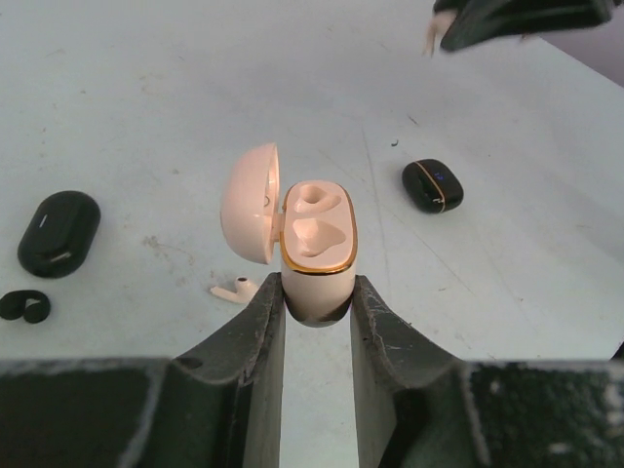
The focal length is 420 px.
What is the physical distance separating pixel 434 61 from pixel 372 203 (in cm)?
26.1

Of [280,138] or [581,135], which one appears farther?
[581,135]

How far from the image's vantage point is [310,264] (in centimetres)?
11.5

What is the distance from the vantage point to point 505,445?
1.24 inches

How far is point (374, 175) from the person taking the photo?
1.236ft

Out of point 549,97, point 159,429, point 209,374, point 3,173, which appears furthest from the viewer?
point 549,97

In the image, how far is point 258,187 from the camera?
0.12 meters

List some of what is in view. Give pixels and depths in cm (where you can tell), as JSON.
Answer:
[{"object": "gold band", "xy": [432, 185]}, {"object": "cream charging case", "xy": [318, 244], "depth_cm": 12.3}, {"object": "black clip-shaped earbud", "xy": [22, 305], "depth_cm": 25.9}, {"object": "cream earbud", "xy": [241, 289], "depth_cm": 28.2}, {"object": "black oval case", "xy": [59, 232], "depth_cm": 27.5}]

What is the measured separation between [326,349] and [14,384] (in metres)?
0.25

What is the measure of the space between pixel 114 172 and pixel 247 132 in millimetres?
118

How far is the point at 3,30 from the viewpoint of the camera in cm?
43.3

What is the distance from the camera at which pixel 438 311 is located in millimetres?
301

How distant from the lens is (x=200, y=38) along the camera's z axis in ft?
1.55

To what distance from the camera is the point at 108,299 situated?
10.87 inches

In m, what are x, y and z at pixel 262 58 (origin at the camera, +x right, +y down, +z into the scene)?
(-0.054, -0.195, 0.467)

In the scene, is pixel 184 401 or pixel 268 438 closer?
pixel 184 401

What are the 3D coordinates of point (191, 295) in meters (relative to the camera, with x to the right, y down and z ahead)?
(-0.081, 0.042, 0.285)

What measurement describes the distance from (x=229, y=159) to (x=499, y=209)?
24.5 centimetres
